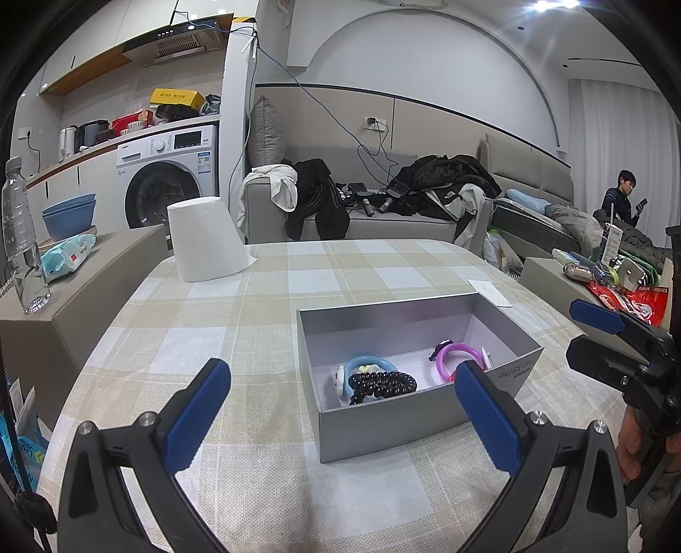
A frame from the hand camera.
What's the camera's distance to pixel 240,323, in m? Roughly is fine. About 0.28 meters.
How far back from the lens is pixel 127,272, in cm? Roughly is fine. About 35 centimeters.
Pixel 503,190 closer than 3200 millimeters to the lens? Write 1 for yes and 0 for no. 1
